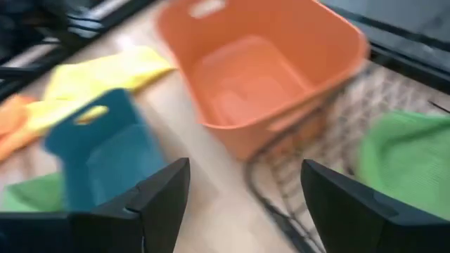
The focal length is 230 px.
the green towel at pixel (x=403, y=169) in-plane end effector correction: right by 17 centimeters, down by 6 centimeters
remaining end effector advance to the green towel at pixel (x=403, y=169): 10 centimeters
